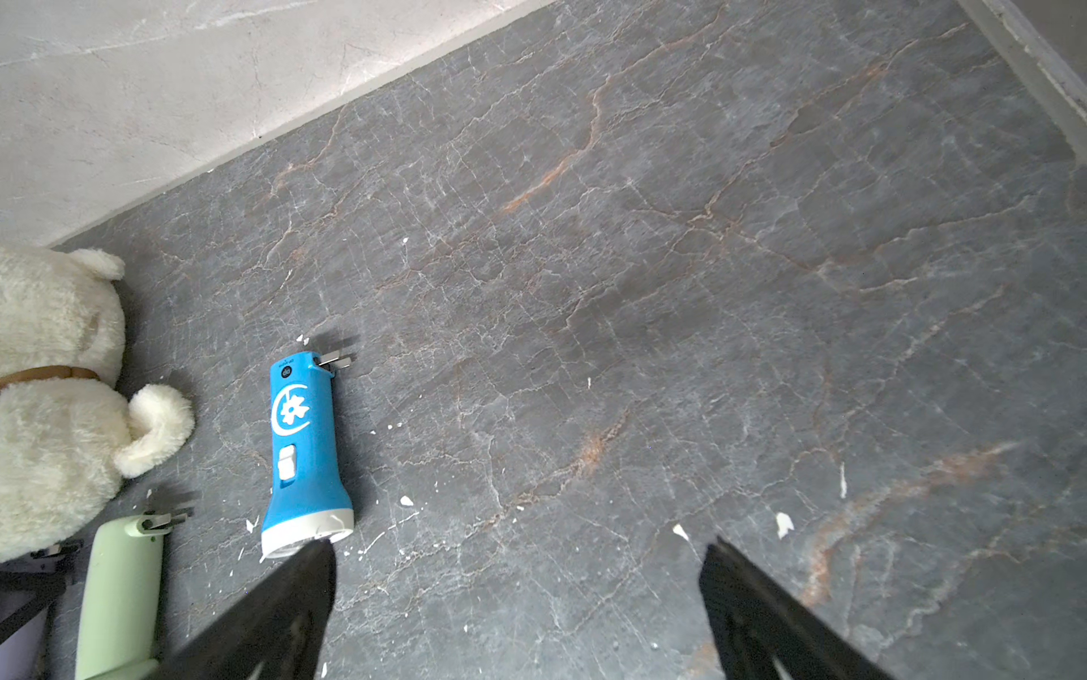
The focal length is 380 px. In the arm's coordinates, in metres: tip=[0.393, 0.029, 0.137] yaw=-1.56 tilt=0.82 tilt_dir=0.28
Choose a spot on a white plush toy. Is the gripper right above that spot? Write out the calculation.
White plush toy: pixel (81, 437)
Spot straight below the gripper: (588, 514)
Offset right in the image ≈ -0.337 m
Offset up in the image ≈ 0.038 m
Image right, in the arm's axes = (cos(yaw), sin(yaw)) = (cos(-1.56), sin(-1.56)) = (0.011, -1.000)
Image up, in the arm's axes = (-sin(yaw), cos(yaw)) = (1.000, 0.011)
Move = offset right × image right + offset up × image up = -0.337 × (0.011, -1.000) + 0.038 × (1.000, 0.011) = (0.034, 0.337) m
Goal = tip + move = (0.393, 0.029) + (0.034, 0.337) = (0.427, 0.366) m
Length of the move = √(0.034² + 0.337²) = 0.339 m
Lined up (within 0.02 m)? 0.339 ≥ 0.02, so no
